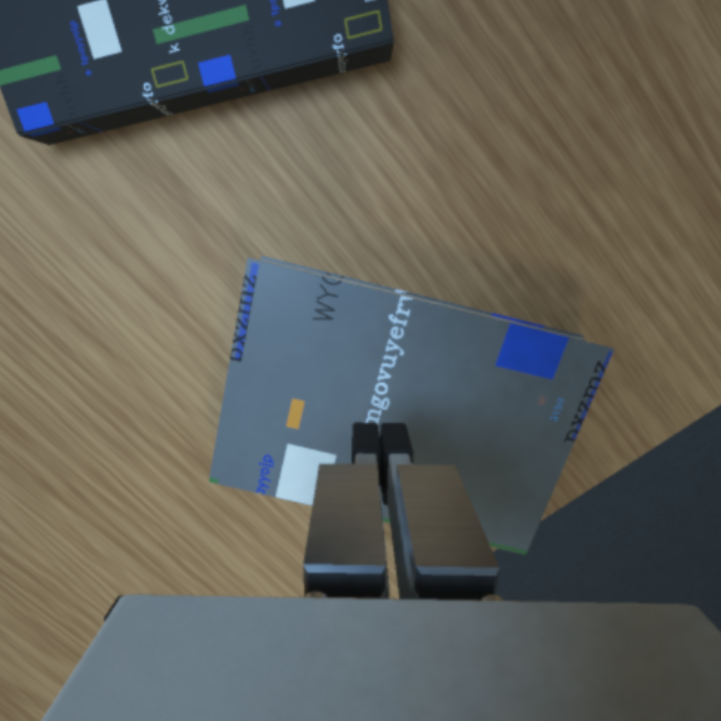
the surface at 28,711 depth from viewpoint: 0.310 metres
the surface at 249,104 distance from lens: 0.190 metres
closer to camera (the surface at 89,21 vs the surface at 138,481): the surface at 89,21
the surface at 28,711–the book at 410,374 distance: 0.402 metres
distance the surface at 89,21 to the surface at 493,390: 0.251 metres
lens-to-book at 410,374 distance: 0.202 metres
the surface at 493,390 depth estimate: 0.204 metres
